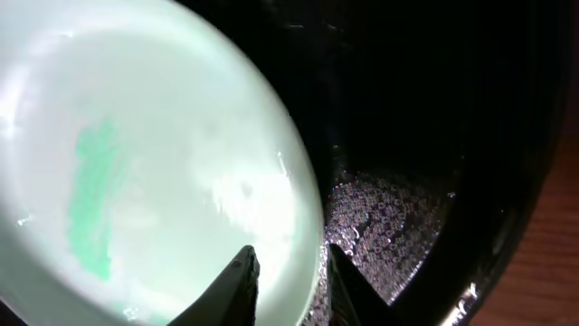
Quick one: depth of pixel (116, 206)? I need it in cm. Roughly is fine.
15 centimeters from the camera.
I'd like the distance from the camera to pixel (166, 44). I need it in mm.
Roughly 115 millimeters from the viewpoint.
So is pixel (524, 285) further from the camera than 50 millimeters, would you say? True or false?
True.
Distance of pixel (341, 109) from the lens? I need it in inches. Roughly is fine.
The camera is 4 inches from pixel (341, 109).
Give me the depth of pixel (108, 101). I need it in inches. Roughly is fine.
Roughly 5 inches from the viewpoint.
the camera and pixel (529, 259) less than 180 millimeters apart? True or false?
True.
